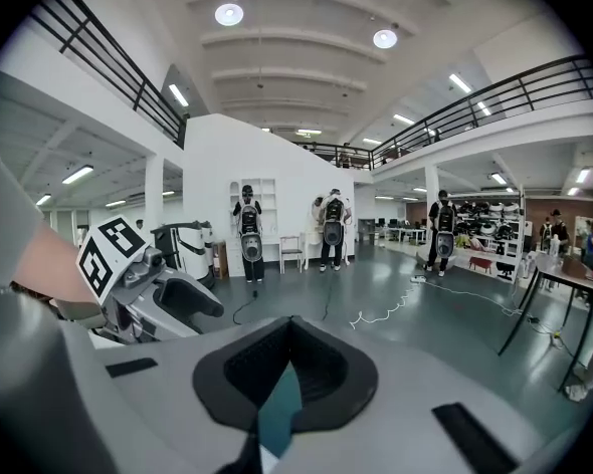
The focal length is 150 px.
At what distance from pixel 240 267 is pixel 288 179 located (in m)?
2.023

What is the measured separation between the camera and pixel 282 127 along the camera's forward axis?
253.90 inches

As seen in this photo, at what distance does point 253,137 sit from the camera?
284.9cm

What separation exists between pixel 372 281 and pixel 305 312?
4.393 feet

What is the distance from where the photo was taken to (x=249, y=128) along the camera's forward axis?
281.1cm

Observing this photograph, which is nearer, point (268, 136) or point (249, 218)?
point (249, 218)

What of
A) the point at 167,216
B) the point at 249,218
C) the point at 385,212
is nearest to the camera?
the point at 249,218

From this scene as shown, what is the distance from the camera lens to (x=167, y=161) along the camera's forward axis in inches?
85.47

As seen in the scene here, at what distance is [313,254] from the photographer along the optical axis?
3489mm

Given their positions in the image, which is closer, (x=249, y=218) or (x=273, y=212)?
(x=249, y=218)

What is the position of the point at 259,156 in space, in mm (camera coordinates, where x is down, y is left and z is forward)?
(-1694, 754, 2917)

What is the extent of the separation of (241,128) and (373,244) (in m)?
6.023

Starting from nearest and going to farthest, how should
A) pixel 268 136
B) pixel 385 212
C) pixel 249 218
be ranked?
pixel 249 218, pixel 268 136, pixel 385 212

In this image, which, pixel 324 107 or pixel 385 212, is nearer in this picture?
pixel 324 107

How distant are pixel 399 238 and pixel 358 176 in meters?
4.346

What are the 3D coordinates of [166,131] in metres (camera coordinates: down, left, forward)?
(-2.287, 2.726, 2.229)

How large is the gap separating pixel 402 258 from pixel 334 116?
660.8cm

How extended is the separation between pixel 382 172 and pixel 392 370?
18.453ft

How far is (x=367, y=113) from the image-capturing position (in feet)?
15.429

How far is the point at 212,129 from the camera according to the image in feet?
8.809

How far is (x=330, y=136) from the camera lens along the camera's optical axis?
7.275m

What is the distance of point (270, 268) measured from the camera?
3.085m

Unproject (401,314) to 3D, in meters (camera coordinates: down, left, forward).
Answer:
(0.802, -1.103, 1.302)
